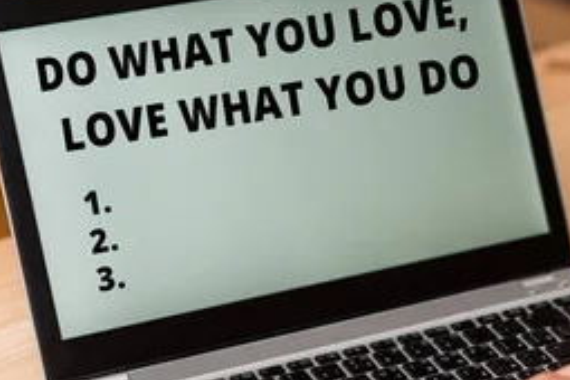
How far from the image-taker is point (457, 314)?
108 centimetres

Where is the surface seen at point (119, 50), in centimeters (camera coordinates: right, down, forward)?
(-11, -9, 108)

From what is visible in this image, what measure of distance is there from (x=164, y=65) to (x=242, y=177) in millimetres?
88

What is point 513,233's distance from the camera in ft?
3.72

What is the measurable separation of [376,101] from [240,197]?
0.38 ft

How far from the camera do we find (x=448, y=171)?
1.13 metres

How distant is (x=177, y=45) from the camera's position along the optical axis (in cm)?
109

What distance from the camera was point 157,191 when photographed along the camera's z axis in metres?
1.08

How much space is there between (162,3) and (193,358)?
231 mm

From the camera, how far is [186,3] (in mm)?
1095

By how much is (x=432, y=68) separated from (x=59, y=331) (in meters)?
0.31

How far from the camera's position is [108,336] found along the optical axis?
1.04 meters

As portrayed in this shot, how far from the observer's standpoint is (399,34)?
3.72 feet

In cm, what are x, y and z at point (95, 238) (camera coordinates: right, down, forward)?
(-12, 3, 105)

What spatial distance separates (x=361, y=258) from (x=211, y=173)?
113mm

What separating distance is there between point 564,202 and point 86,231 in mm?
373

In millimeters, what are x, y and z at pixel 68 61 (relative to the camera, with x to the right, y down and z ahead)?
(-136, -81, 1067)

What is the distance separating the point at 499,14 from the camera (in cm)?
116
